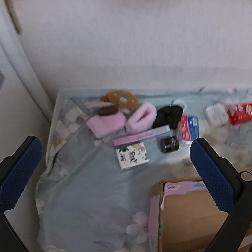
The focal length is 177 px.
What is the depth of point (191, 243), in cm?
24.0
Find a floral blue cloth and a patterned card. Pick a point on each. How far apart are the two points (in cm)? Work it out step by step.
Floral blue cloth: pixel (88, 188), depth ≈ 33.5 cm
Patterned card: pixel (131, 155), depth ≈ 37.1 cm
Difference in the image plane ≈ 11.2 cm
Depth difference = 37.1 - 33.5 = 3.6 cm
Straight-line distance = sqrt(difference in the image plane^2 + depth difference^2) = sqrt(11.2^2 + 3.6^2) = 11.8 cm
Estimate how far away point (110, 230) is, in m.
0.281
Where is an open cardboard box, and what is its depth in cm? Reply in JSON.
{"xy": [191, 222], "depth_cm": 27.0}
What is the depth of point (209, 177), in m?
0.077
